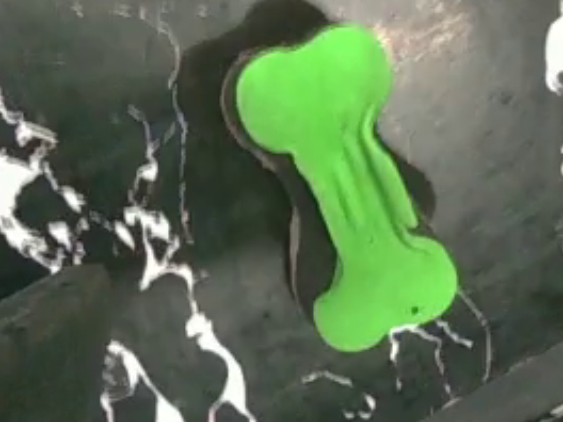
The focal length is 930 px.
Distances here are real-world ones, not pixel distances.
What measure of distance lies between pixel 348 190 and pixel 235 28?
0.047 metres

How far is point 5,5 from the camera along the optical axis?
0.668ft

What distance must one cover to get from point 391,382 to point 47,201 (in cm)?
10.2

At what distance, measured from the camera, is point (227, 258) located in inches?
9.08

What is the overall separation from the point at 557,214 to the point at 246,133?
9.4cm

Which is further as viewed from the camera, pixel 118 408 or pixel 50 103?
pixel 118 408

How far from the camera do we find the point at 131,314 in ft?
0.752

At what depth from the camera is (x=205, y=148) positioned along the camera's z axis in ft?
0.727

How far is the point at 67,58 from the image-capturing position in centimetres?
20.9

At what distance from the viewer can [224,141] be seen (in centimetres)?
22.2

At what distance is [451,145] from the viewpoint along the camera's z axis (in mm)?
235

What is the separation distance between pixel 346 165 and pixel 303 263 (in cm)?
3.9

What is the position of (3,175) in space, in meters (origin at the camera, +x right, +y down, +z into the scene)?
(-0.062, -0.008, 0.214)

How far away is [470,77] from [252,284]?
7.6 cm

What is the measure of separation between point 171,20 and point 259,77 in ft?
0.091

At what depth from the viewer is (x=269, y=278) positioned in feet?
0.769

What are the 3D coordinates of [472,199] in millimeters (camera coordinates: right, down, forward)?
(51, -3, 241)

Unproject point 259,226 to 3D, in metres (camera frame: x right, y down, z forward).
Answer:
(-0.005, 0.004, 0.230)

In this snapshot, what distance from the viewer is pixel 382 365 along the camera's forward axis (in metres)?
0.249
